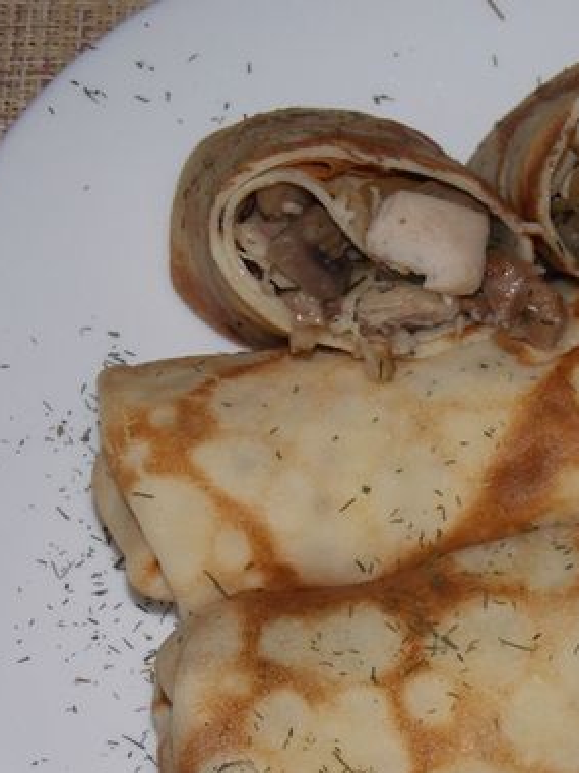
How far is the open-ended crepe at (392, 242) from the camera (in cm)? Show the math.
Opposite edges: (169, 226), (568, 313)
True size ≈ 7.8 cm
Size in pixels = √((568 - 169)² + (313 - 226)²) = 408 px
Focal length ≈ 3190 px
Distance = focal length · true size / size in pixels = 3190 · 7.8 / 408 = 61.0 cm
